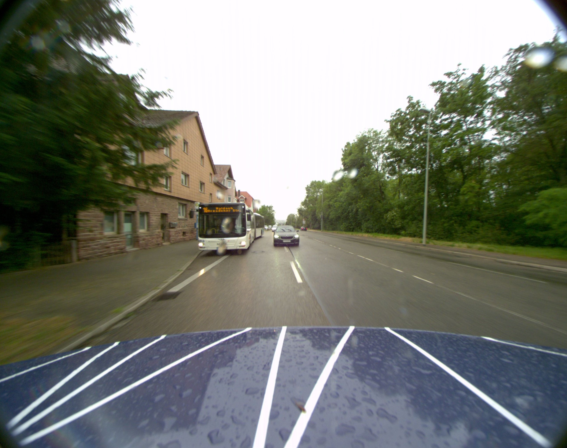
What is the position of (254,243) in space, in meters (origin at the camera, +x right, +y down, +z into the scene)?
(-2.58, 1.71, 17.90)

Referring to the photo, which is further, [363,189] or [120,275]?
[363,189]

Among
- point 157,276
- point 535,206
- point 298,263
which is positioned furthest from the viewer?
point 535,206

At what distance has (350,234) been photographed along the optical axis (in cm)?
3330

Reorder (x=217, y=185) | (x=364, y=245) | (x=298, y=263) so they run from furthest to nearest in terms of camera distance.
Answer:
(x=217, y=185) > (x=364, y=245) > (x=298, y=263)

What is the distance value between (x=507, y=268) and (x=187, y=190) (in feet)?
65.3

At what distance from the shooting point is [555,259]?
29.5ft

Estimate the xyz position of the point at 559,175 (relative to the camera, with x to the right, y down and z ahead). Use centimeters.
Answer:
(1884, -332, 1354)

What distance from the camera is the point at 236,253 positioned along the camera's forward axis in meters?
11.8

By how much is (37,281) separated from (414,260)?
527 inches

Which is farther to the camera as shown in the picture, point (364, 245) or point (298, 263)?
point (364, 245)

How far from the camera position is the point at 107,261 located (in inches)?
341

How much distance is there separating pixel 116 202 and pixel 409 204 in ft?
85.3

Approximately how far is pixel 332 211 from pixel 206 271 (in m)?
37.3

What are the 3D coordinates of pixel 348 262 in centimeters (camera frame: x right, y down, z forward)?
(272, 159, 831)

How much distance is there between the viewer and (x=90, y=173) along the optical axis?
13.5ft

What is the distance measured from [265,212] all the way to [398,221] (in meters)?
43.4

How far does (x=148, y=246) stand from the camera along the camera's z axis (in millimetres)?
11933

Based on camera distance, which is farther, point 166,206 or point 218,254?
point 166,206

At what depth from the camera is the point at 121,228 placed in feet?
32.7

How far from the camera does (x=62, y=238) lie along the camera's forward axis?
758 cm

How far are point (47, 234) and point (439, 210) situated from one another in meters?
25.1

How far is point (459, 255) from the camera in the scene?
11.0m
